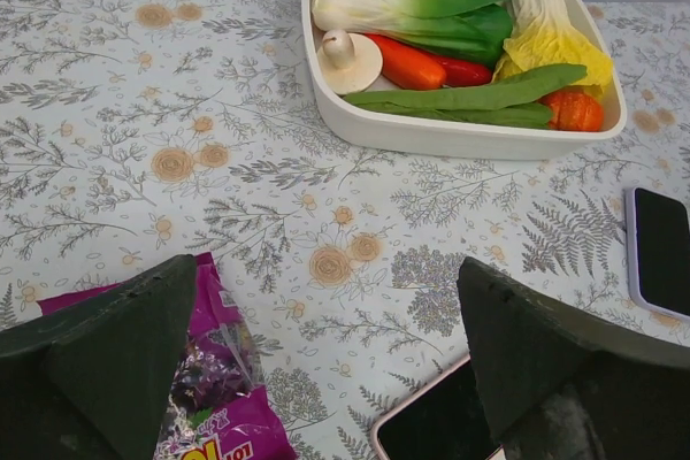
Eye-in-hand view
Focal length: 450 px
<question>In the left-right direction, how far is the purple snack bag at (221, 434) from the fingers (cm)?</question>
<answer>6.6 centimeters to the left</answer>
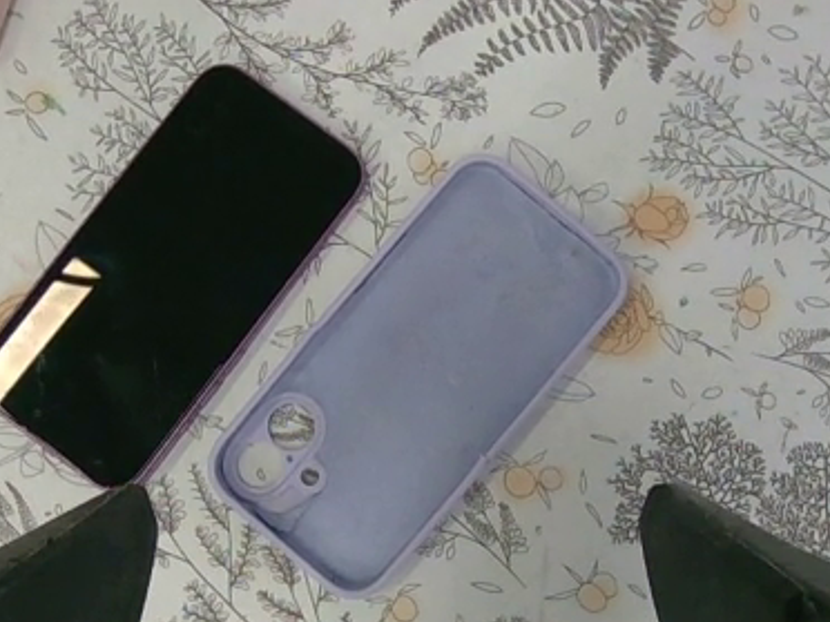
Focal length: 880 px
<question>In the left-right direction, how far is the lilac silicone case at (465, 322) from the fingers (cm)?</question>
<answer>2.5 centimeters to the right</answer>
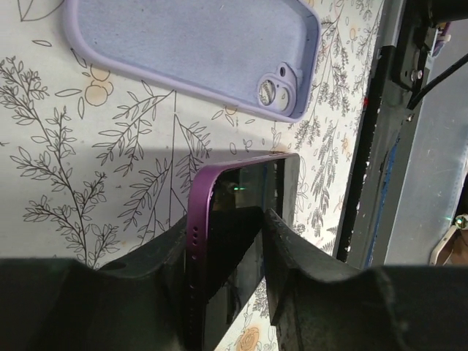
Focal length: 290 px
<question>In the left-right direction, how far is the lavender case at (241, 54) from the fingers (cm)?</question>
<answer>0.5 centimeters to the right</answer>
